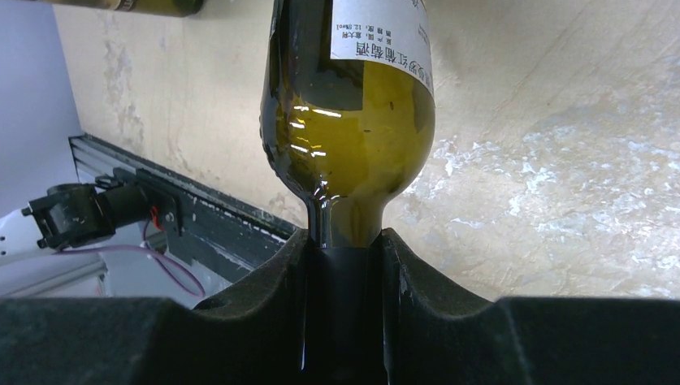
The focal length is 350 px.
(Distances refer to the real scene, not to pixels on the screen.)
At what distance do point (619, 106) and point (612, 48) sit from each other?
3.4 cm

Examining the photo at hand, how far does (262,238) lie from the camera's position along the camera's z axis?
0.45m

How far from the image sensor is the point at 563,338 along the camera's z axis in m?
0.03

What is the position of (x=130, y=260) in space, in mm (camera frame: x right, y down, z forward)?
(-439, 142, 742)

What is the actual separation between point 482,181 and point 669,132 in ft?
0.36

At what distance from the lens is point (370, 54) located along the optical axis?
0.12 meters

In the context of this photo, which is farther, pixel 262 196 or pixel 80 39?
pixel 80 39

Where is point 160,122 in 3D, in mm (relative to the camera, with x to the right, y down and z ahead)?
(-263, -103, 523)

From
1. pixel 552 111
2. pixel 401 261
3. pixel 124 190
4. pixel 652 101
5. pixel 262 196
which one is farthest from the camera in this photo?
pixel 124 190

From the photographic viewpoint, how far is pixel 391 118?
12.4 cm

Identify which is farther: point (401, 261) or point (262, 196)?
point (262, 196)

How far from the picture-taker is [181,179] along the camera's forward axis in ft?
1.75

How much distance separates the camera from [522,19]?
0.22 m

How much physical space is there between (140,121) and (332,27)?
0.53m

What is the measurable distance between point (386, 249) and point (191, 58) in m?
0.42

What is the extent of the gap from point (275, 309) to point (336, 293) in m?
0.04

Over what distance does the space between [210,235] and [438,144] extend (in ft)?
1.22

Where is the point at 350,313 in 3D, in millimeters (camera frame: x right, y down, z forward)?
(4, 40, 117)

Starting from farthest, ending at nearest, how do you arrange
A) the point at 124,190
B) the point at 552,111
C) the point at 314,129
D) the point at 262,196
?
the point at 124,190, the point at 262,196, the point at 552,111, the point at 314,129

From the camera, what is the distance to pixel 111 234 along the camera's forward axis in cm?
53.3

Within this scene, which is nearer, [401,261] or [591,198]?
[401,261]

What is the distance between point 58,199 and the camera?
1.580 feet

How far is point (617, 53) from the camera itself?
7.80 inches
